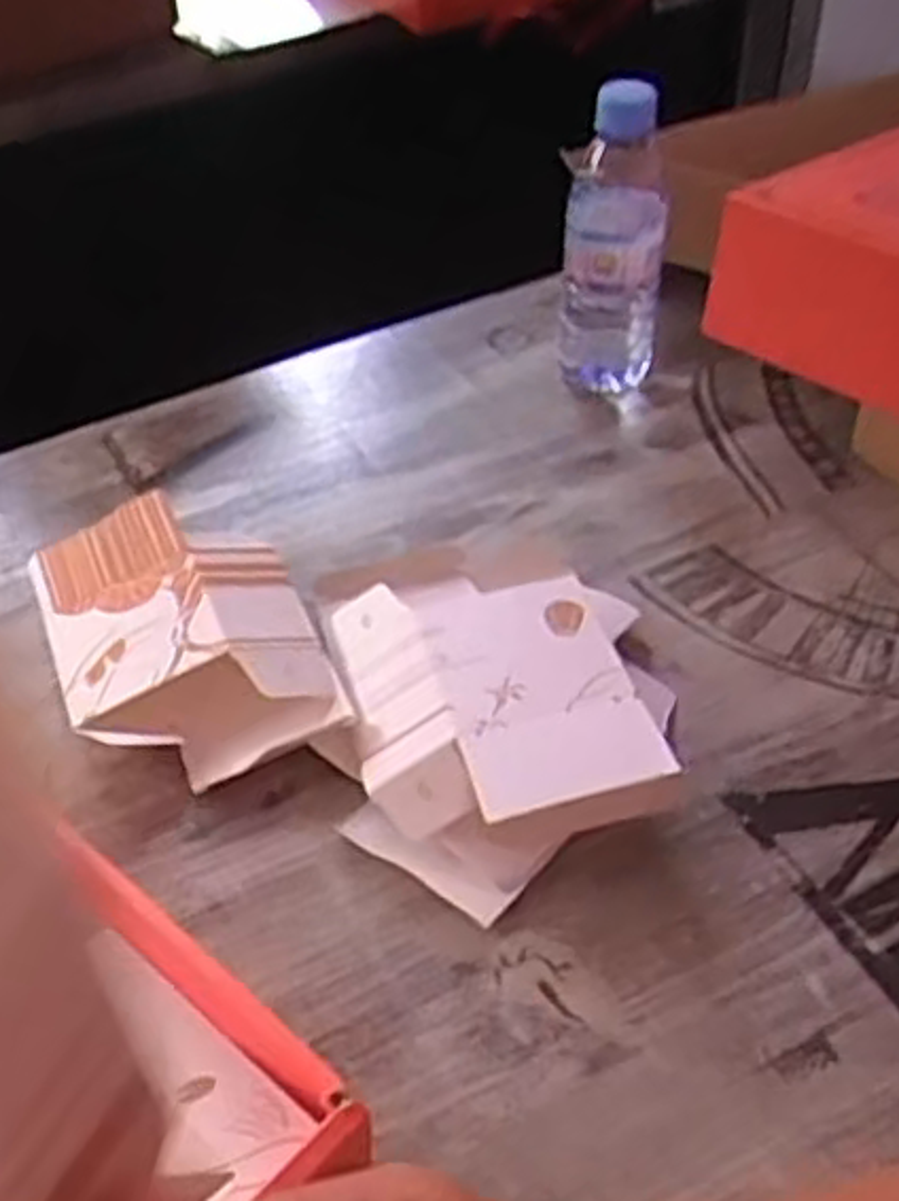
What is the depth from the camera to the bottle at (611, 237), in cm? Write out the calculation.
Edge pixels: (621, 77), (607, 396)
Real size parallel to the image plane ≈ 19.2 cm
Size in the image = √((621 - 607)² + (396 - 77)²) = 319 px
Focal length ≈ 1260 px
Depth = focal length × real size / size in the image = 1260 × 19.2 / 319 = 75.8 cm
